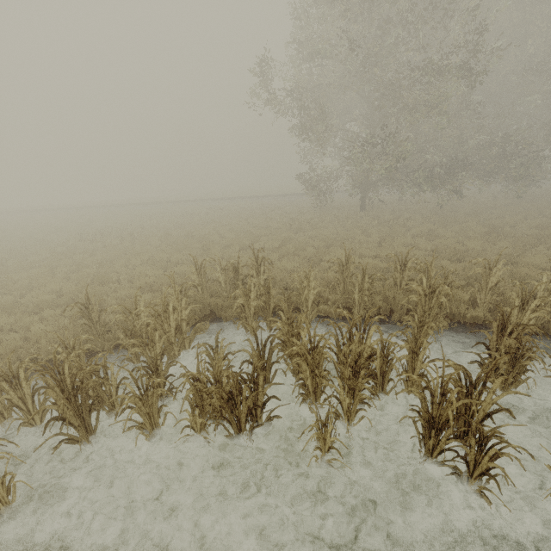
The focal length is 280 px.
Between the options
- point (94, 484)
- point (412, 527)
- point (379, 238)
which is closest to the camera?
point (412, 527)

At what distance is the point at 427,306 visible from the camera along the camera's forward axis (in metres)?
6.00

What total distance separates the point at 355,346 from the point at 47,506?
527 cm

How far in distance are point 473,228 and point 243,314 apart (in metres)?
14.1

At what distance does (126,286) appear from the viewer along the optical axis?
10008 mm

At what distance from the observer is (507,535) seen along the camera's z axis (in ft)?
11.3

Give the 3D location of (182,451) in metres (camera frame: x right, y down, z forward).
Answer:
(-1.59, 3.03, 4.75)

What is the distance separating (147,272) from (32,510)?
25.0 ft

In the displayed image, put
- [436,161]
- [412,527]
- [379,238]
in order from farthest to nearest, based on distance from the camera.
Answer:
[436,161] → [379,238] → [412,527]

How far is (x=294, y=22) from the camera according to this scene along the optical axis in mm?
18891

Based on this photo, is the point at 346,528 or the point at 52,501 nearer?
the point at 346,528

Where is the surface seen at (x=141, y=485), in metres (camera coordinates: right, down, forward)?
(-2.07, 3.26, 4.26)

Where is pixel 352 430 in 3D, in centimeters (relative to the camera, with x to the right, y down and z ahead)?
(131, 263, 468)

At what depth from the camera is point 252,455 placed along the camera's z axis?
4.66m

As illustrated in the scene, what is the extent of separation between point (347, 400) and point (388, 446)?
1326mm

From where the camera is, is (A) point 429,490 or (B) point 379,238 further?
(B) point 379,238

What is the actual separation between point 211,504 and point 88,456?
92.1 inches

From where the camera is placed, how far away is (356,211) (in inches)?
854

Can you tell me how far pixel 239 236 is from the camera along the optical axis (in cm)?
1580

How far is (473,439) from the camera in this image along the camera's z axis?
3.41 meters

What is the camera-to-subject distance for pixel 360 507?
386cm

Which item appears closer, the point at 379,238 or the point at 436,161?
the point at 379,238

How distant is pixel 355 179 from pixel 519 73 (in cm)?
1232
